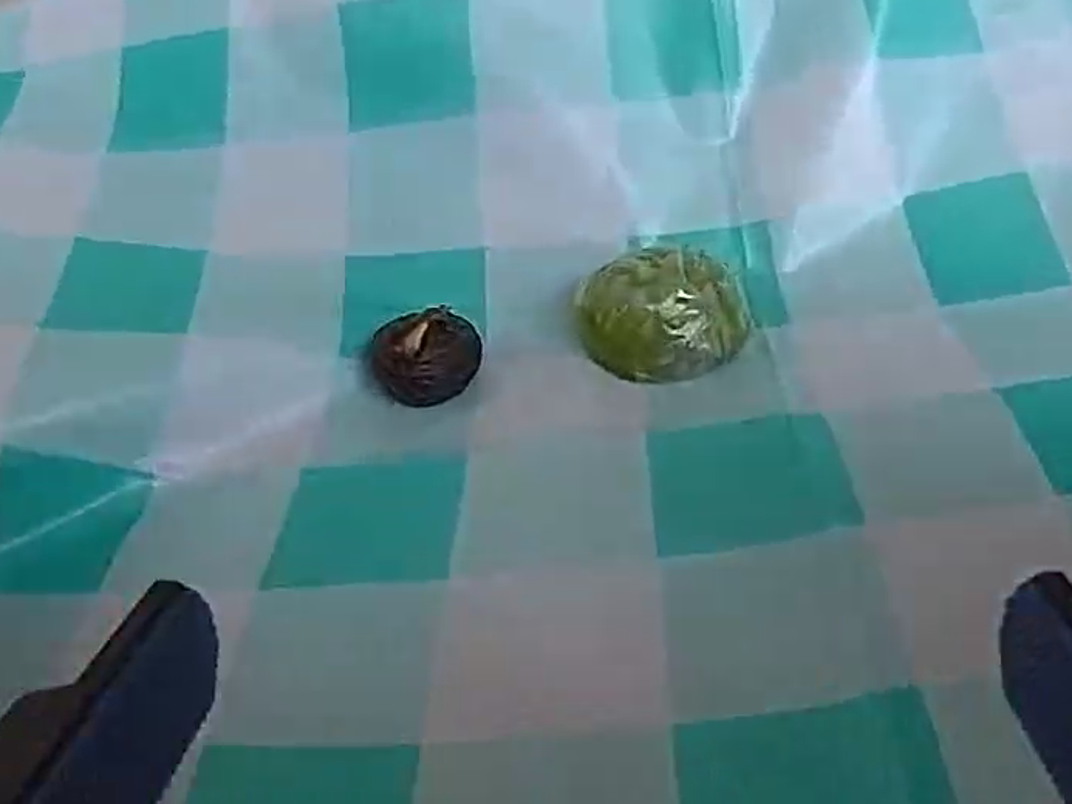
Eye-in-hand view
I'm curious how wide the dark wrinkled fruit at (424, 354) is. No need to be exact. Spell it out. four centimetres
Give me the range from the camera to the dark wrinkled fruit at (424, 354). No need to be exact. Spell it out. thirty-two centimetres
